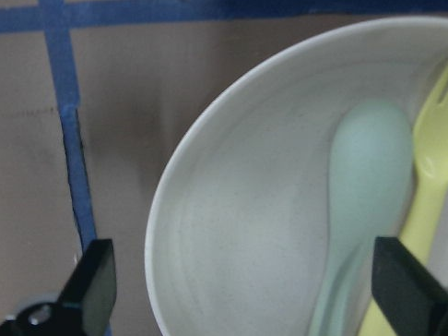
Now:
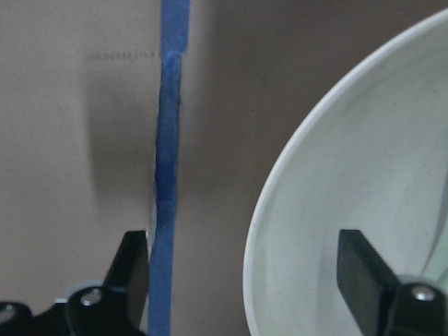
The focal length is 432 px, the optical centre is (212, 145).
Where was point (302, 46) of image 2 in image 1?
[178, 90]
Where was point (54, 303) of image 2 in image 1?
[4, 319]
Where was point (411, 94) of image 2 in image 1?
[281, 120]
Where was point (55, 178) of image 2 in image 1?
out of view
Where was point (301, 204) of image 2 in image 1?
[203, 221]
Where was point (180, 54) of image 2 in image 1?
[74, 106]
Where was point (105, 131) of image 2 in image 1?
[23, 176]
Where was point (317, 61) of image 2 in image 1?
[193, 101]
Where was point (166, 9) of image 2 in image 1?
[56, 72]
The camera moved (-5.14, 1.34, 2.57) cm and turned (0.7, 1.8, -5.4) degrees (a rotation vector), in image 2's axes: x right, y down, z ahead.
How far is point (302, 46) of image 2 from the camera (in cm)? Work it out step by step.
Match in image 1: (178, 90)
Lens distortion: small
Corrected for the turn = (178, 90) rotated by (-0.7, -1.8, 5.4) degrees = (169, 92)
Parallax in x = 169 - 302 = -133 px
Pixels from centre = 169 - 212 = -43 px
Depth = (focal length · move right - pixels from centre · move ahead) / parallax = (432 · (-5.14) - (-43) · 2.57) / (-133) = (-2220.48 - (-110.51)) / (-133) = -2109.97 / (-133) = 15.9 cm
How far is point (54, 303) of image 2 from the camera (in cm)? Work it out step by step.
Match in image 1: (4, 319)
Lens distortion: small
Corrected for the turn = (4, 319) rotated by (-0.7, -1.8, 5.4) degrees = (-30, 307)
Parallax in x = -30 - 54 = -84 px
Pixels from centre = -30 - 212 = -242 px
Depth = (focal length · move right - pixels from centre · move ahead) / parallax = (432 · (-5.14) - (-242) · 2.57) / (-84) = (-2220.48 - (-621.94)) / (-84) = -1598.54 / (-84) = 19.0 cm
